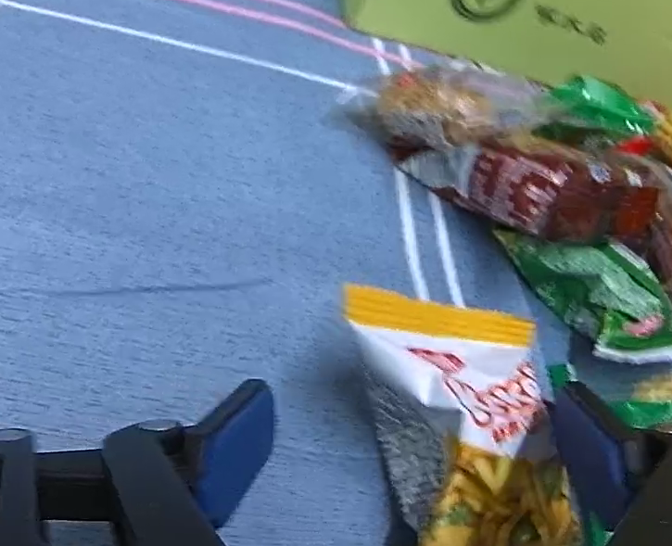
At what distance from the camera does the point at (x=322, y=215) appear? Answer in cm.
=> About 22.6 cm.
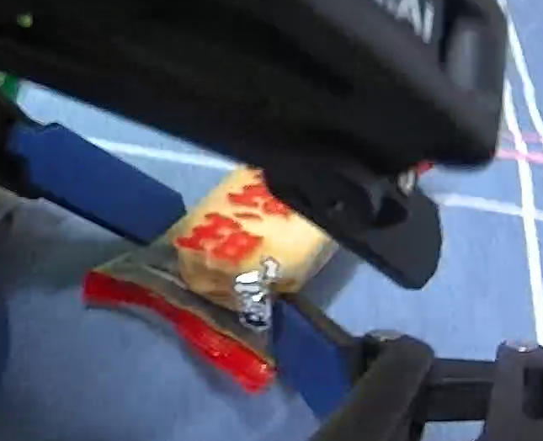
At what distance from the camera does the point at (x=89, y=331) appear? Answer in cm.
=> About 16.3 cm.
